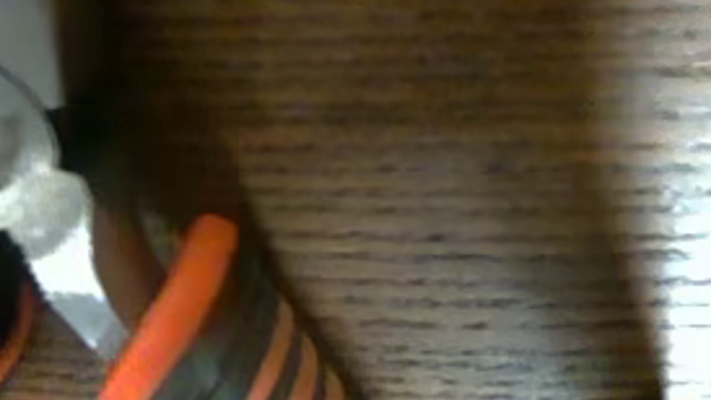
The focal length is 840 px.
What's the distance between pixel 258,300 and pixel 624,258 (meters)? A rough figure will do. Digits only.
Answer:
0.04
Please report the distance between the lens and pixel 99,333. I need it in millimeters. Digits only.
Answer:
77
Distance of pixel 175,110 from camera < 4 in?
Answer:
yep
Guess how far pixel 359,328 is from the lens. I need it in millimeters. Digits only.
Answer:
92
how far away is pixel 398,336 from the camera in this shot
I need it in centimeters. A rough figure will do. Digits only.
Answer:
9
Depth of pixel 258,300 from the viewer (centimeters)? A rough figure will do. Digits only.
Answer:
8
